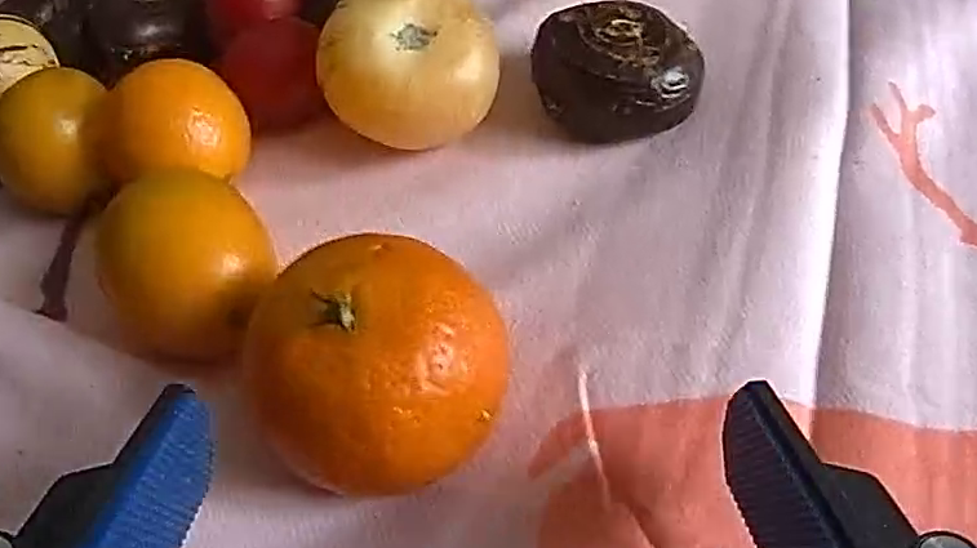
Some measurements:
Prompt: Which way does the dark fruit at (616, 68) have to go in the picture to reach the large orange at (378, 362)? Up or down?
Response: down

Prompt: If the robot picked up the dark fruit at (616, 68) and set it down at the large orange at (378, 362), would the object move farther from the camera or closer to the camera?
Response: closer

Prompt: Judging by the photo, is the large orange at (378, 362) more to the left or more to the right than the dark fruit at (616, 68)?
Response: left

